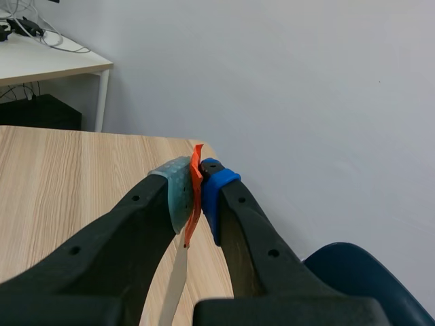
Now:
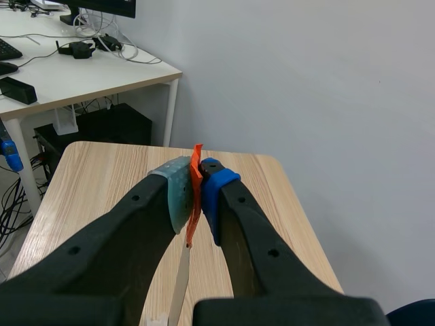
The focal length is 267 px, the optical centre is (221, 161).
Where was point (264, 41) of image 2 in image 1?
[194, 36]
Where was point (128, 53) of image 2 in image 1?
[52, 40]
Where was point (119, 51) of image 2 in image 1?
[41, 37]
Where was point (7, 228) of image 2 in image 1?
out of view
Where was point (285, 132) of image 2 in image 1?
[216, 121]
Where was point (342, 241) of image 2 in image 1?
[269, 217]
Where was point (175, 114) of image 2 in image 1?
[106, 106]
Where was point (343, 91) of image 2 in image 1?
[263, 83]
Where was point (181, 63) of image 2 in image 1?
[111, 54]
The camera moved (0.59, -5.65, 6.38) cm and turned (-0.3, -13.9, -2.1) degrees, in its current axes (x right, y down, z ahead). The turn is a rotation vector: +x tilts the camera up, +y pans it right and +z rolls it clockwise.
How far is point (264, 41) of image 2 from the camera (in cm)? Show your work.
Same point in image 1: (194, 36)
Lens distortion: small
Without the rotation = (194, 36) rotated by (0.3, 13.9, 2.1) degrees = (264, 34)
Shift in y = 34 - 41 = -7 px, too small to triangulate
Depth ~ 90.2 cm
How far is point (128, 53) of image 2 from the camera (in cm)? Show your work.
Same point in image 1: (52, 40)
Lens distortion: small
Without the rotation = (52, 40) rotated by (0.3, 13.9, 2.1) degrees = (136, 47)
Shift in x = 136 - 128 = 8 px, too small to triangulate
Depth ~ 122.0 cm
